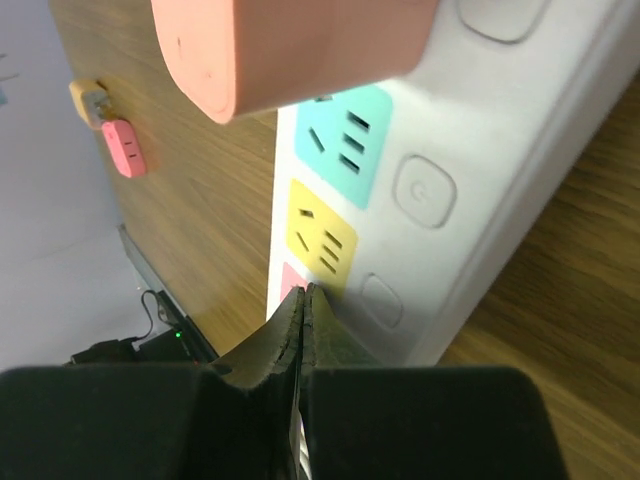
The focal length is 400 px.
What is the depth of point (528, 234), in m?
0.115
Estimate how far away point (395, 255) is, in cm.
10.7
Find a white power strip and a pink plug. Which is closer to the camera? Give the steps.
White power strip: pixel (412, 229), depth ≈ 9.9 cm
Pink plug: pixel (118, 132), depth ≈ 37.2 cm
Depths: 9.9 < 37.2
Answer: white power strip
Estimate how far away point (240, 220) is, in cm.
26.4
